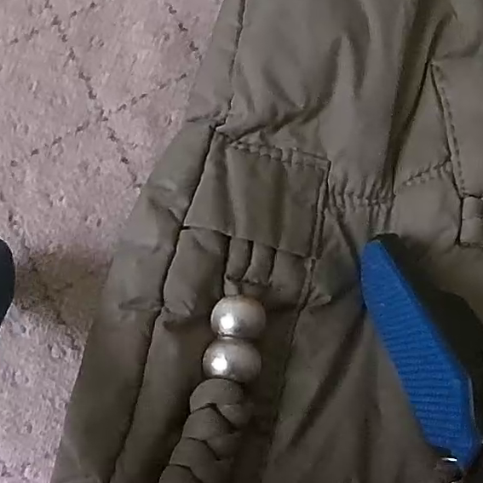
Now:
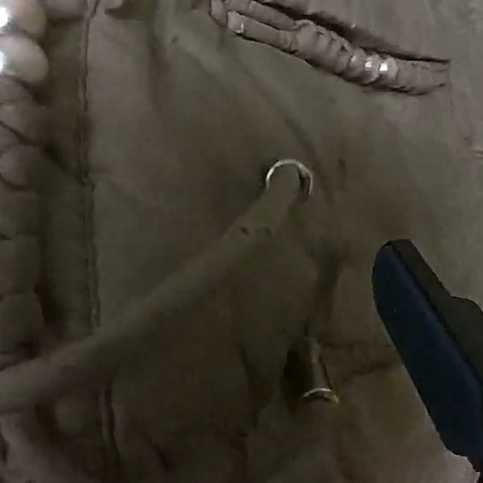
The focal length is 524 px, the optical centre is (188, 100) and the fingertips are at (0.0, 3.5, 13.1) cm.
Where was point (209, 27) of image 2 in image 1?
[462, 253]
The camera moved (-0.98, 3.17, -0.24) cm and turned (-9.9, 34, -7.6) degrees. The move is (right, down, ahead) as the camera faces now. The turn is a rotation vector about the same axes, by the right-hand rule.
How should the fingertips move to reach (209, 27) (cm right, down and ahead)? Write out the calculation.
In image 1: (462, 253)
Lens distortion: too large to triangulate
Depth ~ 15.4 cm
Right of the camera = (x - centre x) * depth / focal length = (209 - 188) * 15.4 / 524 = 0.6 cm
Down from the camera = (y - centre y) * depth / focal length = (27 - 100) * 15.4 / 524 = -2.1 cm
From the fingertips = (right, down, depth) - fingertips = (0.6, -2.1, 15.4) - (0.0, 3.5, 13.1) = (0.6, -5.6, 2.3) cm
Between the fingers? no
